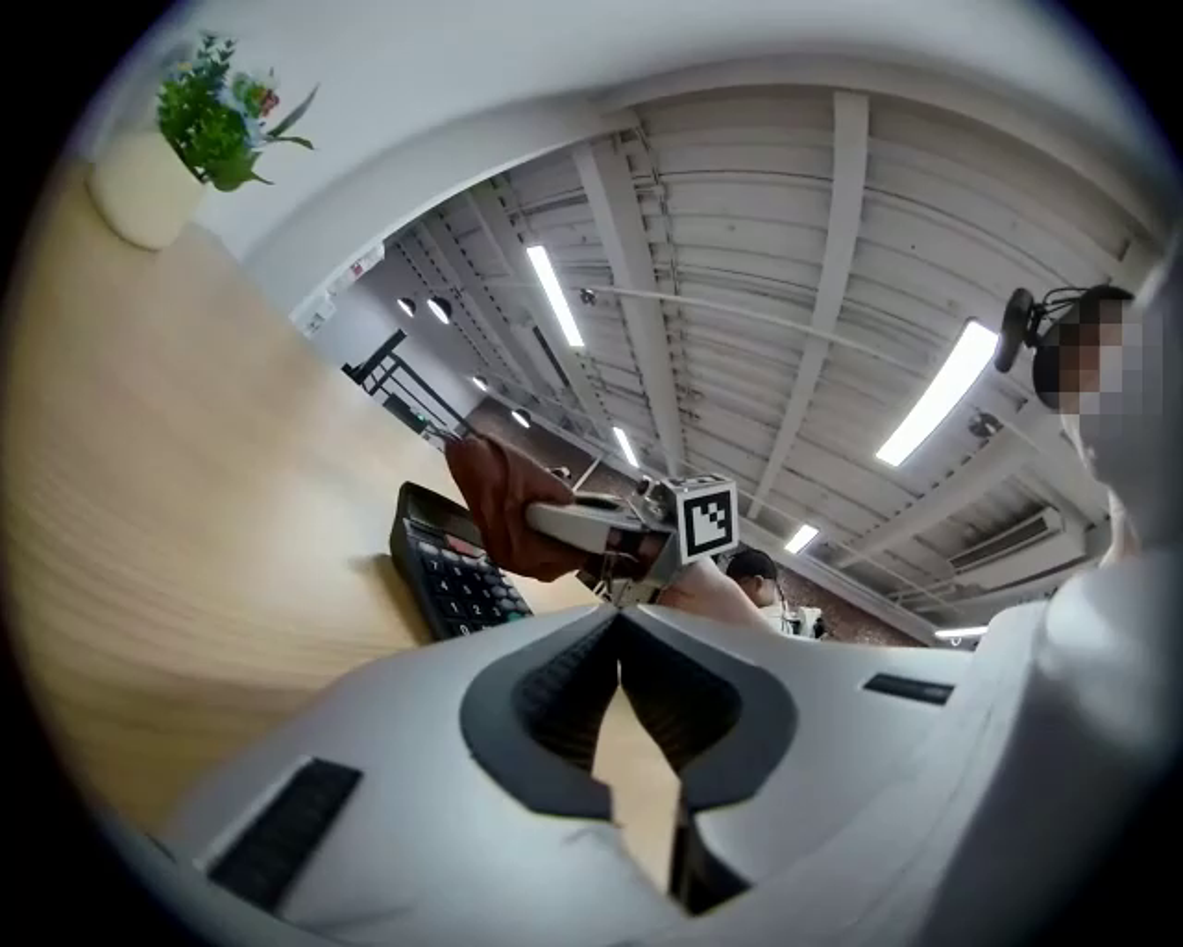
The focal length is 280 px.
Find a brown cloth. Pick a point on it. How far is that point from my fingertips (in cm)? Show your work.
Where the fingertips would meet: at (634, 592), depth ≈ 11.0 cm
Brown cloth: at (500, 481), depth ≈ 22.1 cm
Ahead = object depth - fingertip depth = 22.1 - 11.0 = 11.1 cm
Right of the fingertips ≈ -10.4 cm
Down from the fingertips ≈ -3.9 cm
Total distance = √(ahead² + right² + down²) = √(11.1² + (-10.4)² + (-3.9)²) = 15.7 cm
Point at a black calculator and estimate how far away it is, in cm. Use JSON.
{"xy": [463, 592], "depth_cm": 16.6}
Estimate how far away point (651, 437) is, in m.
5.063
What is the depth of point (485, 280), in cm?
413.6
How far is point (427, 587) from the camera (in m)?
0.143
